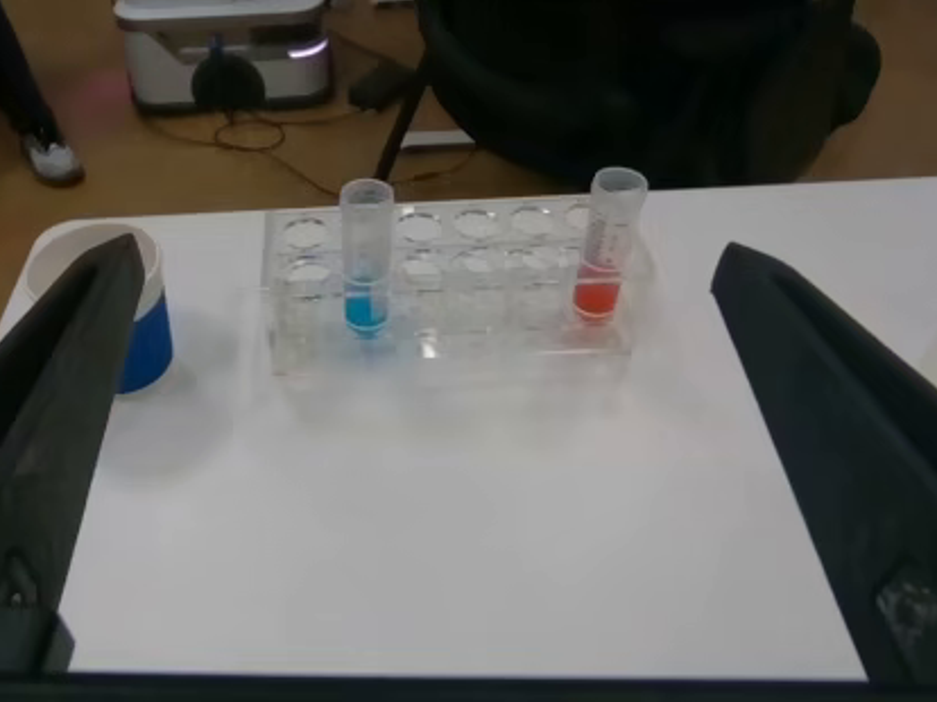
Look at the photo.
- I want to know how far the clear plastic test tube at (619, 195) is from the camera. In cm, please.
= 40.8
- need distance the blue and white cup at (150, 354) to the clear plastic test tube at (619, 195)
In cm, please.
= 28.9
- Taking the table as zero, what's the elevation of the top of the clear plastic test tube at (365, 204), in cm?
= 11.8
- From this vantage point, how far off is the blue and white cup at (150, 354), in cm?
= 44.4
